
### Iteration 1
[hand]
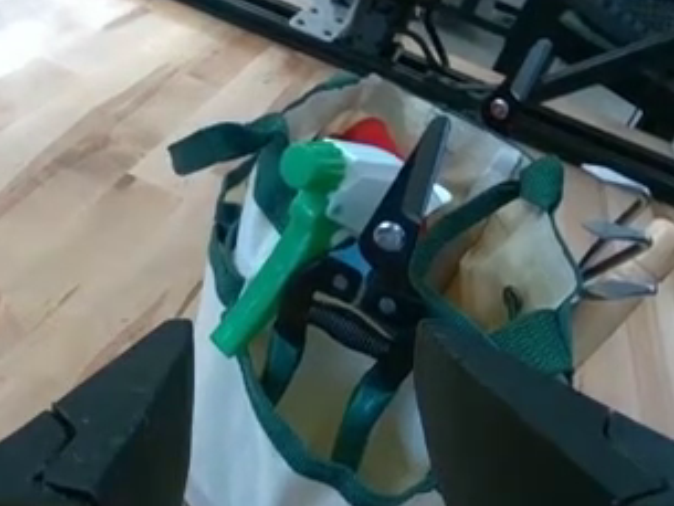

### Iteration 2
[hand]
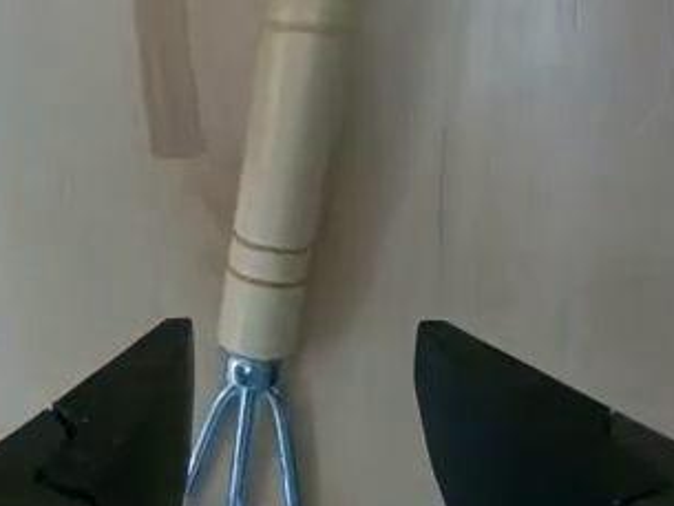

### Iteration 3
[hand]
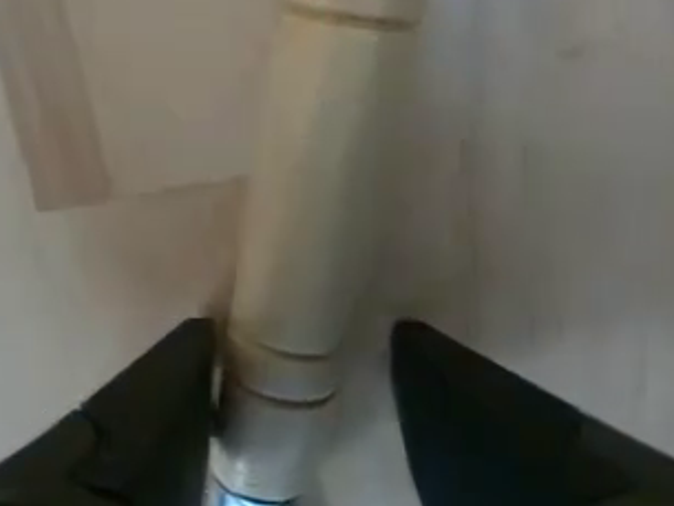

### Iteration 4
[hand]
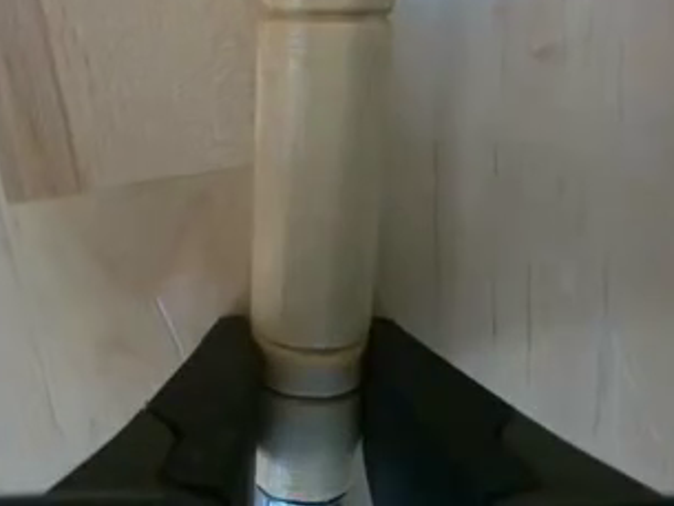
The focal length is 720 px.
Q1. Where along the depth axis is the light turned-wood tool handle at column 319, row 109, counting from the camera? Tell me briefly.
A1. Looks like 0.08 m.

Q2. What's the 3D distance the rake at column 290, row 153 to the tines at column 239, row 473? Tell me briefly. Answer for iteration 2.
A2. Around 0.08 m, point to point.

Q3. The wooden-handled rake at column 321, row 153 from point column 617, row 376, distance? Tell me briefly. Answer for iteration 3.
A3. roughly 0.05 m

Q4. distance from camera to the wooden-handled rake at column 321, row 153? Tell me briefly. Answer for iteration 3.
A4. Maybe 0.08 m.

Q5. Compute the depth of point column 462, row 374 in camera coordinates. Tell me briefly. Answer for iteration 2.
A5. 0.09 m or so.

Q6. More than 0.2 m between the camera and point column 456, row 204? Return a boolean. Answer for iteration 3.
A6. False

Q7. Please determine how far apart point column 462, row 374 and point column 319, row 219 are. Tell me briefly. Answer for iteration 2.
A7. approx 0.07 m

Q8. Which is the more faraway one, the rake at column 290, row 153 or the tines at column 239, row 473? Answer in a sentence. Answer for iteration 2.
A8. It's the tines.

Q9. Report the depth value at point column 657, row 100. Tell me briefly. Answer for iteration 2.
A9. Maybe 0.15 m.

